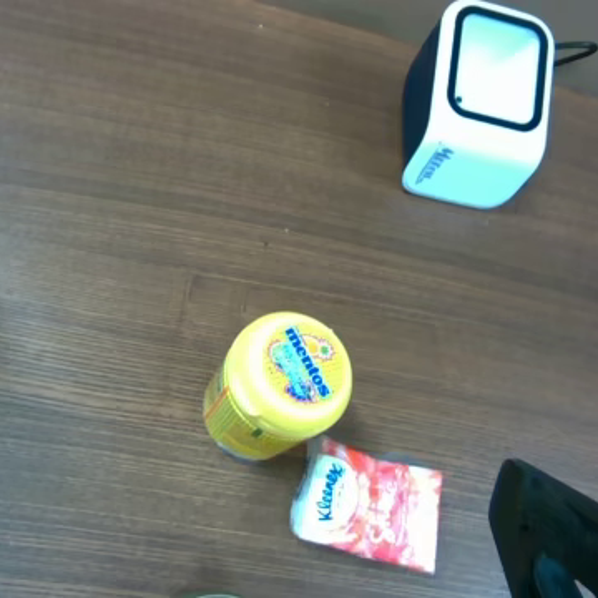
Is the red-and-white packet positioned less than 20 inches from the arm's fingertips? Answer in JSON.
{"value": true}
